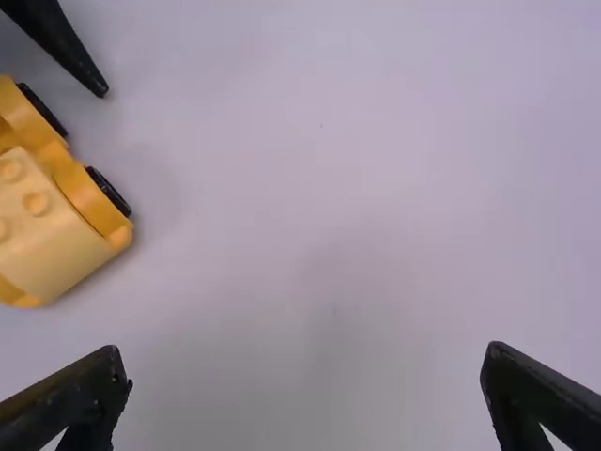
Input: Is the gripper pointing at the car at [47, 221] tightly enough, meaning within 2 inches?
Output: No
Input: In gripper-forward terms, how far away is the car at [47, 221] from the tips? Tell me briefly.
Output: 2.0 inches more.
